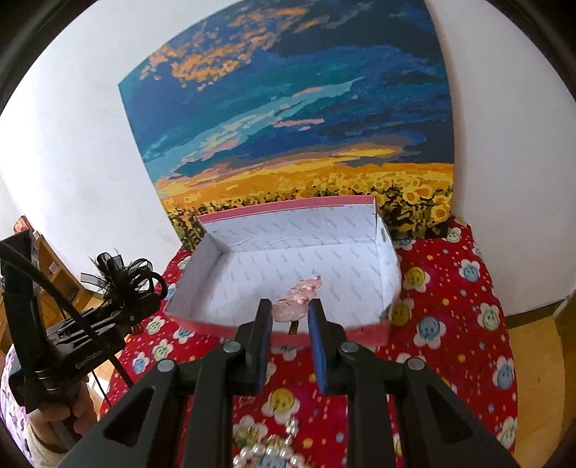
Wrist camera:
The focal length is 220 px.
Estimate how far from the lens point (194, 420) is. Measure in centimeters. 4.1 centimeters
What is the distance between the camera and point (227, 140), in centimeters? 27.1 centimeters
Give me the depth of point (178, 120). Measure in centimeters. 26.0 centimeters
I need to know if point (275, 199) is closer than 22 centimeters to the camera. nope
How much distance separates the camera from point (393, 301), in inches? 7.1 inches
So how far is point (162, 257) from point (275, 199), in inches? 18.0 inches
